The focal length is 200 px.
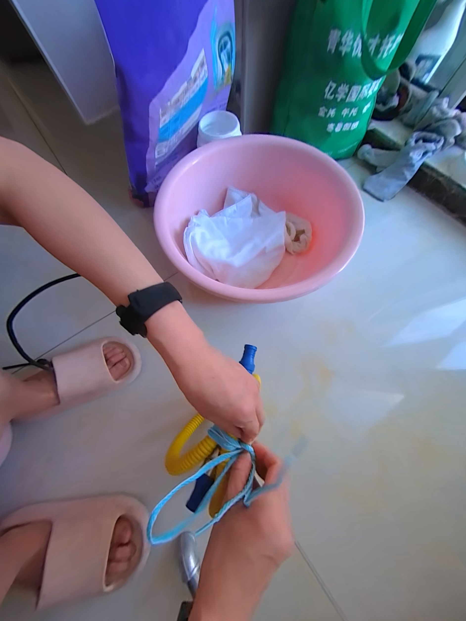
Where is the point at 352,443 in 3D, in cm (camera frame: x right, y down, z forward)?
(25.9, 28.9, 42.9)

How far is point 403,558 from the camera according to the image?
0.325 metres

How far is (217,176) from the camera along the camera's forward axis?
485 millimetres

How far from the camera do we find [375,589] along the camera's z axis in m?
0.315

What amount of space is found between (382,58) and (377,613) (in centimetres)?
94.3

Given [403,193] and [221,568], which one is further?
[403,193]

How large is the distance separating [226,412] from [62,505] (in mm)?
402

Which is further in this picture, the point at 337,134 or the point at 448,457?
the point at 337,134

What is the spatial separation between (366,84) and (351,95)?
2.7 centimetres

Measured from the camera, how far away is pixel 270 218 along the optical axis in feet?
1.580

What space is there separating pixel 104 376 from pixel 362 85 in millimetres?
769

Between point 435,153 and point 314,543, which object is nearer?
point 314,543

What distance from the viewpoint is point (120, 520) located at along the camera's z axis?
1.069 ft

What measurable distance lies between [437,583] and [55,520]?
2.004 ft

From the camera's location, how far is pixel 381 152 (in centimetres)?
56.4

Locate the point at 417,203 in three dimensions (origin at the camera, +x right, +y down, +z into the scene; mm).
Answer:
(520, -302, 556)

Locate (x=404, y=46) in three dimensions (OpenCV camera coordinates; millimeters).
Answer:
(292, -450, 336)

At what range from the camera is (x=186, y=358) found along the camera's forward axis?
0.180 m

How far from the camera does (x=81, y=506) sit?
0.329 m

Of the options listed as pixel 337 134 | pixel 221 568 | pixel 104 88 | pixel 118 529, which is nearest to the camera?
pixel 221 568

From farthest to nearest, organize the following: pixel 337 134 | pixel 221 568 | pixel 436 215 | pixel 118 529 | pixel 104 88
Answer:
pixel 436 215 > pixel 337 134 > pixel 118 529 > pixel 104 88 > pixel 221 568

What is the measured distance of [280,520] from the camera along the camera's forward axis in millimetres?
170

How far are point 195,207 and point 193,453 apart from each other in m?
0.547
